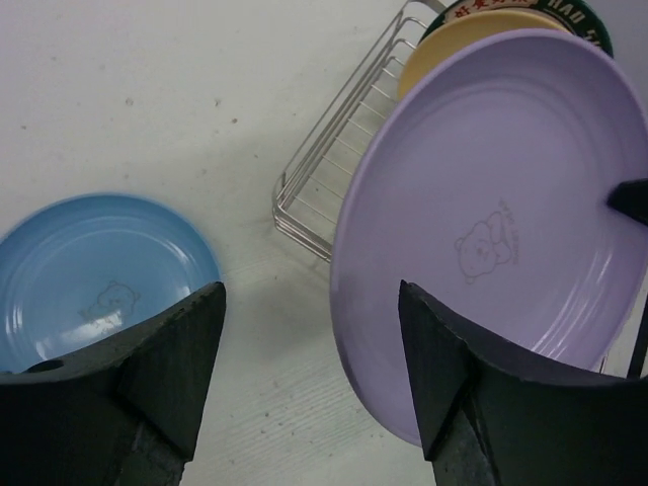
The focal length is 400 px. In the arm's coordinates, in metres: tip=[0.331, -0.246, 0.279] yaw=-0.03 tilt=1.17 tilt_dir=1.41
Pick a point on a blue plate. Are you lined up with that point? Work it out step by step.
Blue plate: pixel (97, 263)
Where the gripper would land if it went straight down: (240, 349)
Error right in the picture: about -0.135 m
Error up in the picture: about 0.073 m
Picture right, in the arm's axes = (cos(yaw), sin(yaw)) = (cos(-0.03), sin(-0.03)) = (1.000, -0.030)
Picture up, in the arm's axes = (-sin(yaw), cos(yaw)) = (0.030, 1.000)
Move = error right * picture right + error up * picture up = -0.135 * (1.000, -0.030) + 0.073 * (0.030, 1.000) = (-0.133, 0.077) m
Goal = tip + move = (0.331, -0.246) + (-0.133, 0.077) = (0.198, -0.169) m
Distance to move = sqrt((-0.133)^2 + 0.077^2) = 0.154 m
Lined up (within 0.02 m)? 0.154 >= 0.02, so no
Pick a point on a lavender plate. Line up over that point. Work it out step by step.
Lavender plate: pixel (482, 184)
Where the gripper would land if it went straight down: (240, 349)
Error right in the picture: about 0.085 m
Error up in the picture: about 0.066 m
Picture right, in the arm's axes = (cos(yaw), sin(yaw)) = (cos(-0.03), sin(-0.03)) = (1.000, -0.030)
Picture up, in the arm's axes = (-sin(yaw), cos(yaw)) = (0.030, 1.000)
Move = error right * picture right + error up * picture up = 0.085 * (1.000, -0.030) + 0.066 * (0.030, 1.000) = (0.087, 0.063) m
Goal = tip + move = (0.331, -0.246) + (0.087, 0.063) = (0.418, -0.183) m
Distance to move = sqrt(0.087^2 + 0.063^2) = 0.107 m
Lined up already (within 0.02 m)? 0.107 >= 0.02, so no
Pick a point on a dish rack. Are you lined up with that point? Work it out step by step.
Dish rack: pixel (314, 182)
Where the gripper would land if it went straight down: (240, 349)
Error right in the picture: about 0.069 m
Error up in the picture: about 0.184 m
Picture right, in the arm's axes = (cos(yaw), sin(yaw)) = (cos(-0.03), sin(-0.03)) = (1.000, -0.030)
Picture up, in the arm's axes = (-sin(yaw), cos(yaw)) = (0.030, 1.000)
Move = error right * picture right + error up * picture up = 0.069 * (1.000, -0.030) + 0.184 * (0.030, 1.000) = (0.075, 0.182) m
Goal = tip + move = (0.331, -0.246) + (0.075, 0.182) = (0.406, -0.064) m
Distance to move = sqrt(0.075^2 + 0.182^2) = 0.197 m
Lined up (within 0.02 m)? 0.197 >= 0.02, so no
